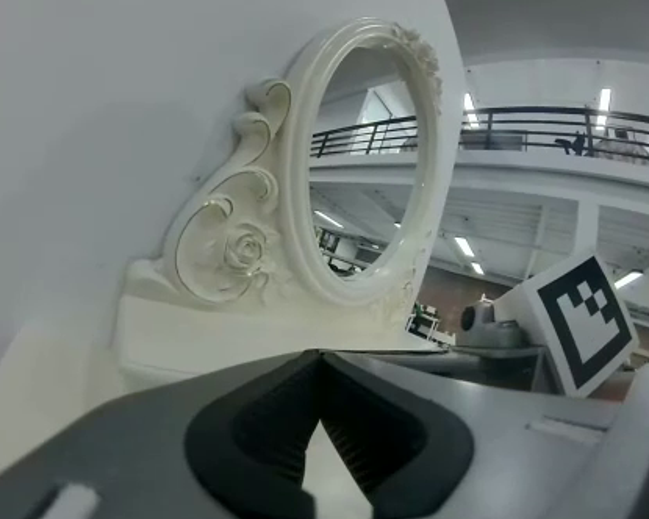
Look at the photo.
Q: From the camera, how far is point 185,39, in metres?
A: About 0.201 m from the camera.
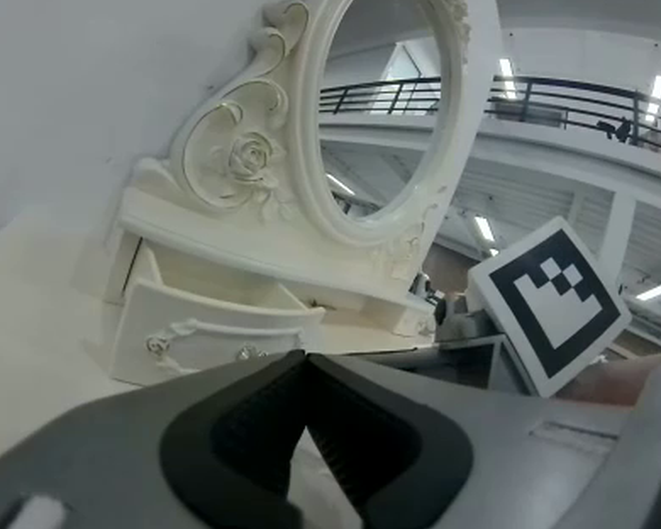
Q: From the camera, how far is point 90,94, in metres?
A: About 0.176 m from the camera.
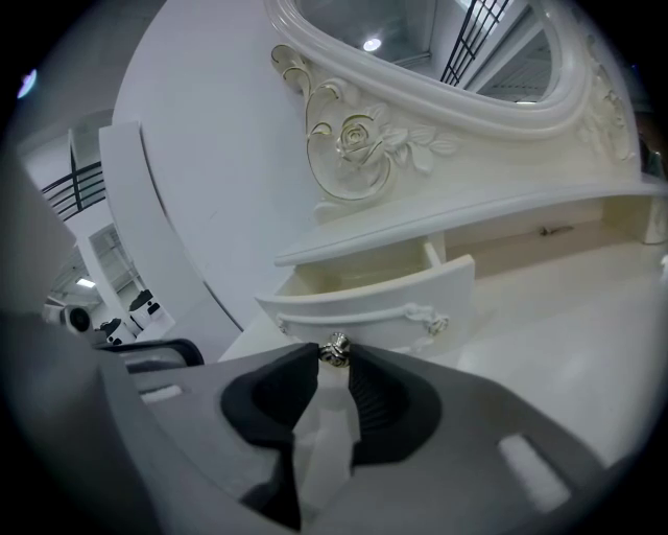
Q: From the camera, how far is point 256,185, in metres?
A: About 0.316 m from the camera.
